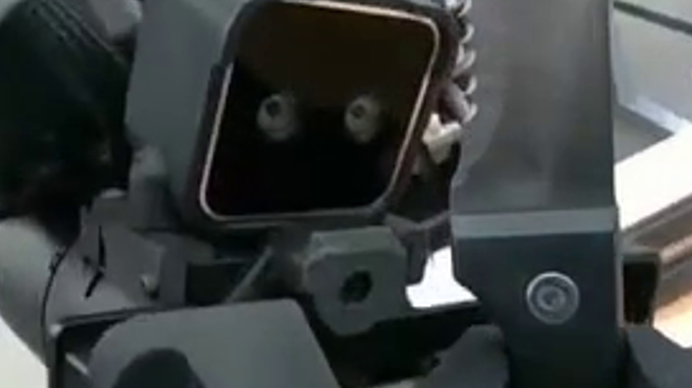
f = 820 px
For the spot at x=150, y=57 versus the spot at x=594, y=287, closer to the camera is the spot at x=594, y=287.
The spot at x=97, y=181 has a depth from the camera of 7.6 inches.
The scene depth at the spot at x=533, y=102 is 3.6 inches.
